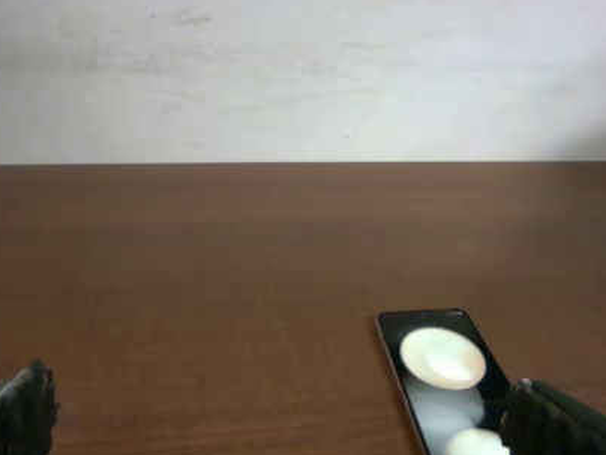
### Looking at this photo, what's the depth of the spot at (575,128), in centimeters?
Roughly 64.1 centimeters.

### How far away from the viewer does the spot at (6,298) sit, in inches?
About 14.5 inches.

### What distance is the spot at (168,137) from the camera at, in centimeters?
Maybe 58.3 centimeters.

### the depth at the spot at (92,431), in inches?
Roughly 10.7 inches.

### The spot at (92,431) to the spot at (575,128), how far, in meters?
Roughly 0.649 meters.

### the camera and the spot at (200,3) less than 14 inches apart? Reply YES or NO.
NO

